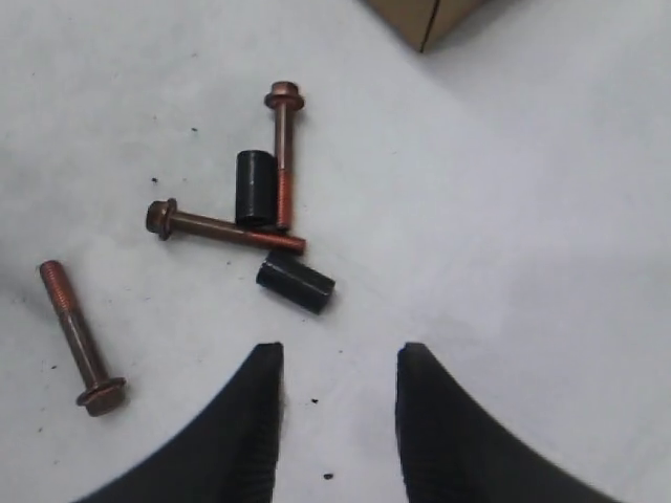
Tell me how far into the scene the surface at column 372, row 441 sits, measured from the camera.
243 mm.
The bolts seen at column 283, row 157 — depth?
261 mm.
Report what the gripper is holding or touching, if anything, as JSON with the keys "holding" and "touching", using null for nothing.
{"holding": null, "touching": null}
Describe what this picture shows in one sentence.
A dark two-fingered gripper is over a pale surface with three reddish-brown flanged bolts, two short black cylinders and the corner of a brown object at the top edge.
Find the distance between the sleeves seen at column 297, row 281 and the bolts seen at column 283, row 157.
65 mm.
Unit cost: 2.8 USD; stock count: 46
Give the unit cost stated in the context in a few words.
2.8 USD
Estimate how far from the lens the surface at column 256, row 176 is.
253 mm.
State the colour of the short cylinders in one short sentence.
The short cylinders are black.
